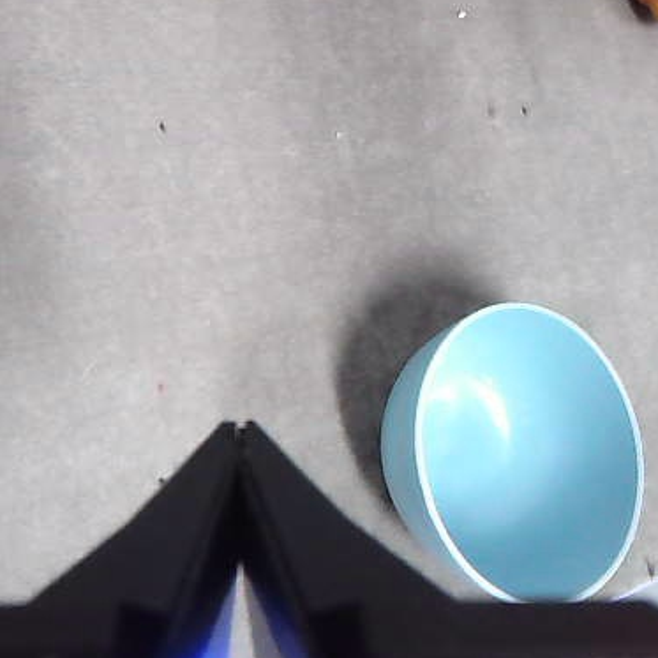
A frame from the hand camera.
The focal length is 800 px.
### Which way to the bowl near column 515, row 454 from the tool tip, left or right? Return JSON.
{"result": "right"}

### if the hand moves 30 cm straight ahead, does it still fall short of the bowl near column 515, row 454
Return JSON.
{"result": false}

